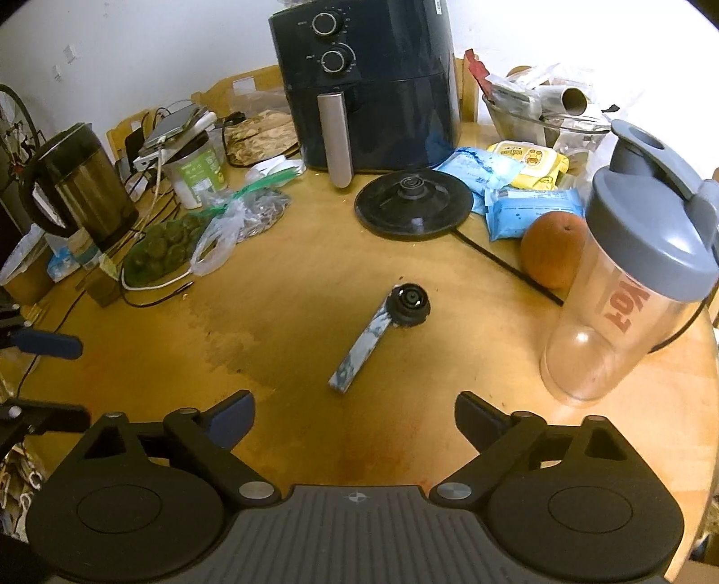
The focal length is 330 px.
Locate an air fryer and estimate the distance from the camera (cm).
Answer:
[369,81], 36.0 cm

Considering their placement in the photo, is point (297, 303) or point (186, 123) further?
point (186, 123)

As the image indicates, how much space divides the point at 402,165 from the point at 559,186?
22.7 centimetres

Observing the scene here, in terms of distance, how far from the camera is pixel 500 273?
32.8 centimetres

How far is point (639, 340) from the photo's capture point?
14.7 centimetres

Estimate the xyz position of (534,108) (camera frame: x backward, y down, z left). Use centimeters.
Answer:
(-33.3, -26.6, -23.2)

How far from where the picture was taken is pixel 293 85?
40.4 centimetres

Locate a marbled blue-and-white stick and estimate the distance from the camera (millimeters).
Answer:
(359, 351), 290 millimeters

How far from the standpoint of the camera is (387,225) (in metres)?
0.38

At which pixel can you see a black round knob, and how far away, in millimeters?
(409, 307), 292 millimeters

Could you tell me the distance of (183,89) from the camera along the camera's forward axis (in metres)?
0.82

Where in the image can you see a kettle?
(76,184)

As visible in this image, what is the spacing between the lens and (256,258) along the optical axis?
412mm

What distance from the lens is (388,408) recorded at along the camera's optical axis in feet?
0.86

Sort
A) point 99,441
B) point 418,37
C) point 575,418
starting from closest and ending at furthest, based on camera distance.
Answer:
point 99,441, point 575,418, point 418,37

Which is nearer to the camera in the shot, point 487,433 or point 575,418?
point 487,433

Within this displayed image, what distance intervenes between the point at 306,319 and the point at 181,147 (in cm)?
37.8

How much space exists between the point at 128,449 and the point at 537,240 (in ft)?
1.10

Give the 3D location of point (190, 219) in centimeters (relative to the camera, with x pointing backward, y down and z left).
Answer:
(-43.7, -13.6, 24.1)

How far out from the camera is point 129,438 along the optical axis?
67 millimetres

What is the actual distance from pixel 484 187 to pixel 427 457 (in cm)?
33.2
